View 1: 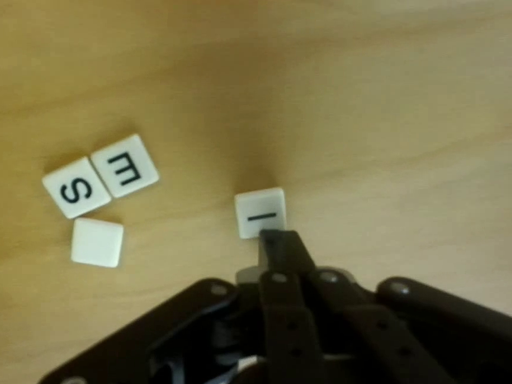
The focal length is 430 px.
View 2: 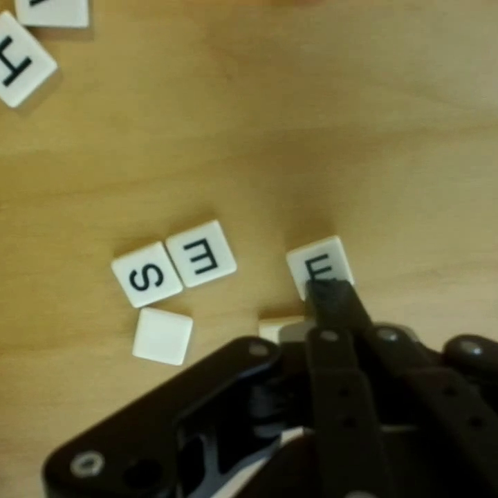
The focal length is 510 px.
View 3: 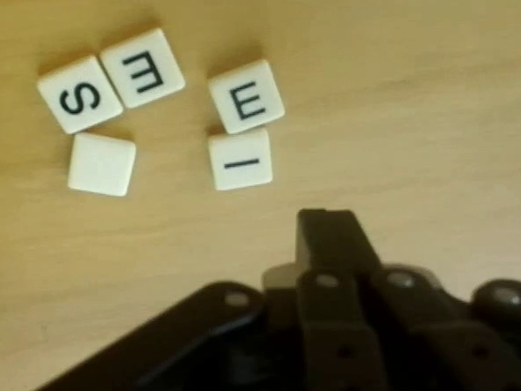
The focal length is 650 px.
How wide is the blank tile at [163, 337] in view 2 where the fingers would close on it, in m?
Width-wise, the blank tile at [163, 337] in view 2 comes in at 0.019 m.

